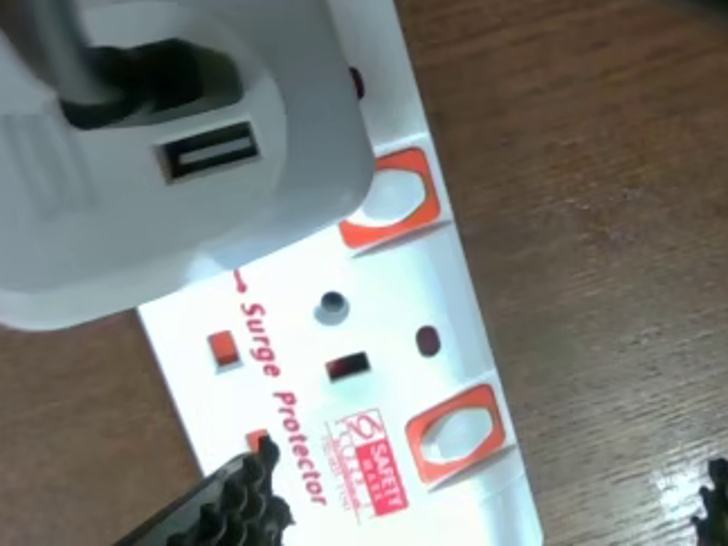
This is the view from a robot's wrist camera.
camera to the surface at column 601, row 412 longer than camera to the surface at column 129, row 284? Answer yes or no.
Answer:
Yes.
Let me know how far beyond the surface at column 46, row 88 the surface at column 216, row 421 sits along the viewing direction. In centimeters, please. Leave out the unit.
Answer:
5.2
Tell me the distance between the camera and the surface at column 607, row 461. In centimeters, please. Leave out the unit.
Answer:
18.8
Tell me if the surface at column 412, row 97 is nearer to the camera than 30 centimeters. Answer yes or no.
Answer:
Yes.
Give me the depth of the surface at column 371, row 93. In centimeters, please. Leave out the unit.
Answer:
14.4
